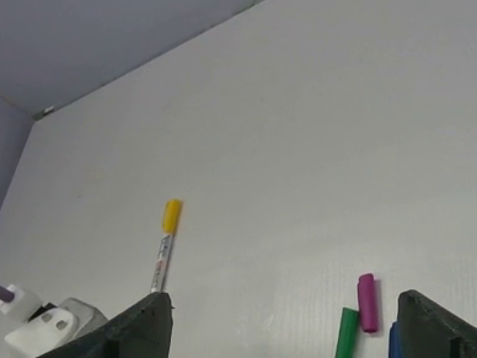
(1) What side-to-side motion aligns the claw with the magenta cap? Round it. Say it as you would aloud.
Solution: Right by six centimetres.
(2) From the tips of the fingers, how far forward along the approach axis is the magenta cap? Round it. Say it as you would aloud.
Solution: Eleven centimetres.
